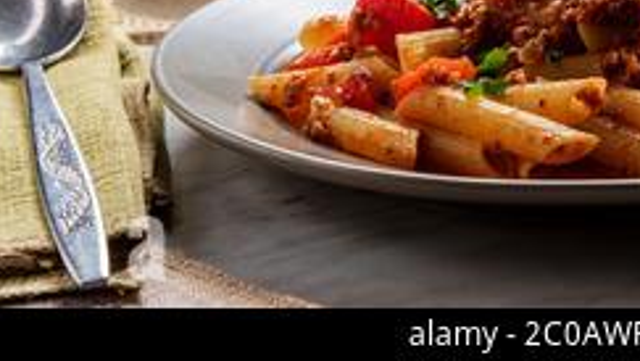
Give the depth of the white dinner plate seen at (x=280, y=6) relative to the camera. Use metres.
0.970 metres
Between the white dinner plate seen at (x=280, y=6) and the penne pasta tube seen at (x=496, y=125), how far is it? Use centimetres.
15.7 centimetres
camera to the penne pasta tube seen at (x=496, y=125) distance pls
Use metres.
0.834 metres
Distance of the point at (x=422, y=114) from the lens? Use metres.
0.856 metres
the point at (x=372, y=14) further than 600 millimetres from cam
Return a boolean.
True
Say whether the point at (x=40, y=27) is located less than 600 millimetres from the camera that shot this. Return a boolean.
False
